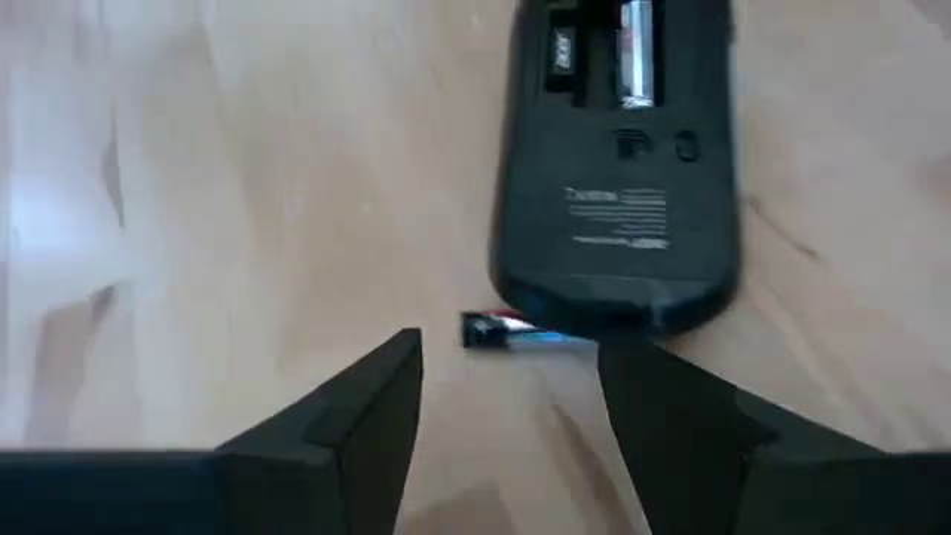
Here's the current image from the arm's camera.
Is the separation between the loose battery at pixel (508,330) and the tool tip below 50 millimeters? yes
